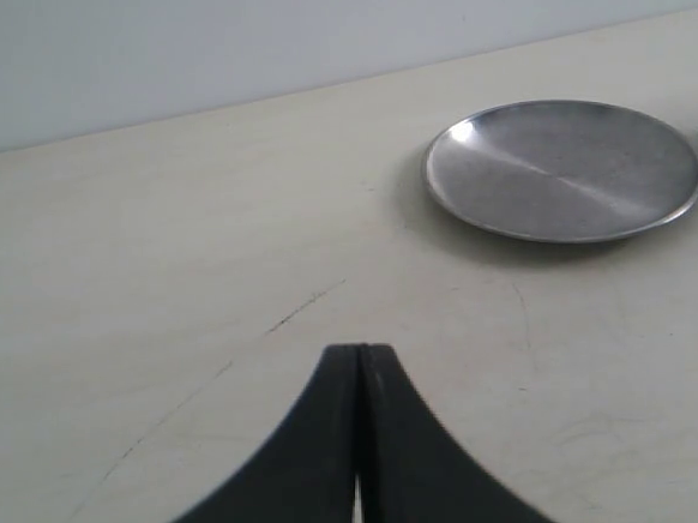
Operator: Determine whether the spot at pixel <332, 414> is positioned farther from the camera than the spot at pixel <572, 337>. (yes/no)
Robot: no
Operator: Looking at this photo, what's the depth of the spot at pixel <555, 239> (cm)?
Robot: About 38.3 cm.
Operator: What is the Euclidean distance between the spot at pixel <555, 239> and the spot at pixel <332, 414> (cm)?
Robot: They're about 32.7 cm apart.
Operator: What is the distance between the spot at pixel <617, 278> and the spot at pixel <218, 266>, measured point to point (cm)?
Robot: That's roughly 26.8 cm.
